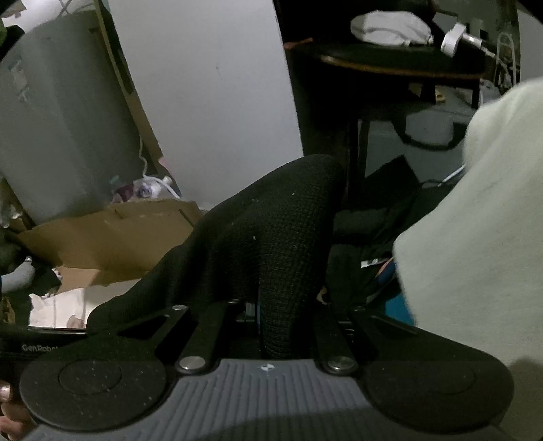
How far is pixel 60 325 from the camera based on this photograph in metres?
0.526

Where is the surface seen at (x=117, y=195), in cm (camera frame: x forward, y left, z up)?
(58.1, 39.9, 8.9)

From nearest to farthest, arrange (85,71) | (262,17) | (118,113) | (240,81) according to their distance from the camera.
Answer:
(262,17)
(240,81)
(85,71)
(118,113)

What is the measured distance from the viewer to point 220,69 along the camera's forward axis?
32.5 centimetres

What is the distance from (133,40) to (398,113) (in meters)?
0.553

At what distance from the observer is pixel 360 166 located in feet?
1.909

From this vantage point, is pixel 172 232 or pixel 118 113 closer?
pixel 172 232

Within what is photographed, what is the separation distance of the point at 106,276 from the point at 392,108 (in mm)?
901

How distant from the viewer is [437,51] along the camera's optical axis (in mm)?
411

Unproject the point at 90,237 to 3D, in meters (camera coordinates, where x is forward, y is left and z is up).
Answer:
(0.596, 0.510, -0.023)

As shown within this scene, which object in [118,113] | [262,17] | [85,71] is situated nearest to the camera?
[262,17]

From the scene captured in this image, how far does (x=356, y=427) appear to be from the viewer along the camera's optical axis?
3.6cm

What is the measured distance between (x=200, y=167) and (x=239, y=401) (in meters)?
0.436

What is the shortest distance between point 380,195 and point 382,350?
1.675 ft

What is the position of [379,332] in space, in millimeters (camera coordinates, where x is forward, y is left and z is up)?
(70, -35, -32)

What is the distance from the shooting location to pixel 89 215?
528mm

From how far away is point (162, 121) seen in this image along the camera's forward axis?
383mm

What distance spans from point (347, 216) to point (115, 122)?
73.0cm

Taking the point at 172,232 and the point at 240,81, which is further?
the point at 172,232

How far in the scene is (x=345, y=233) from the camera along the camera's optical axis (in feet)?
1.522

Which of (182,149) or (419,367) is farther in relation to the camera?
(182,149)

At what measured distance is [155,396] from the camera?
43 mm

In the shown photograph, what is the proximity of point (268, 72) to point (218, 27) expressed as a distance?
0.351 feet
